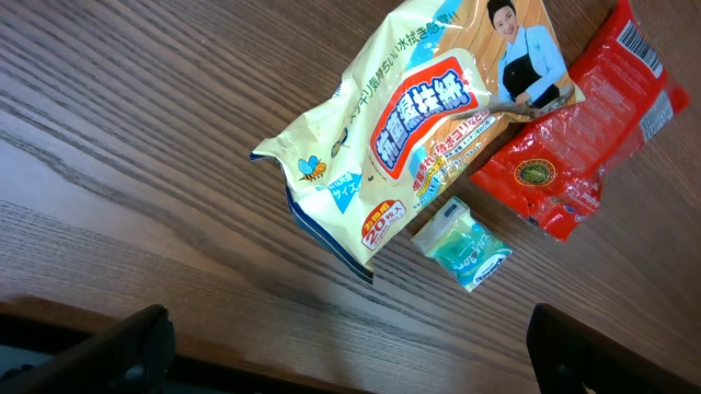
Tapping the small teal packet at 460,246 on its left edge sends it which way, away from the centre or toward the centre of the image?
(A) toward the centre (B) away from the centre
B

If the small teal packet at 460,246 were shoved to the left across the picture, would it head toward the edge or the middle?
(A) the edge (B) the middle
B

In a Cartesian frame with y pointing up over the image, would subtracting the y of the small teal packet at 460,246 from the y of the red packet at 575,130 give a positive or negative number?
(A) negative (B) positive
B

Ranked by vertical place in the image, with rank 1 nearest the top edge, which of the small teal packet at 460,246 or the red packet at 575,130 has the lower-numbered rank?
(A) the small teal packet (B) the red packet
B

